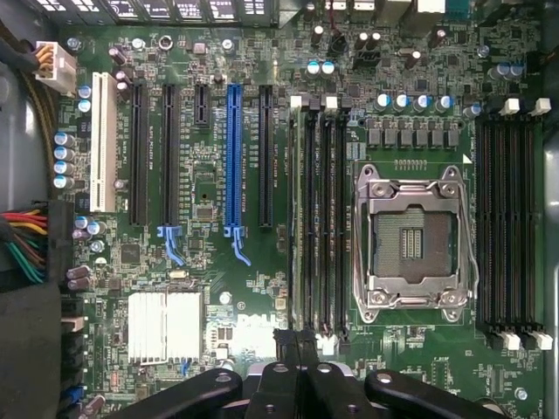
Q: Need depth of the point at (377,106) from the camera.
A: 0.228 m
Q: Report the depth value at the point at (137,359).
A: 0.218 m
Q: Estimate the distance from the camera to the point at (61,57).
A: 0.208 m
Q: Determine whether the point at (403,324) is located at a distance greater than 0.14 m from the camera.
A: Yes
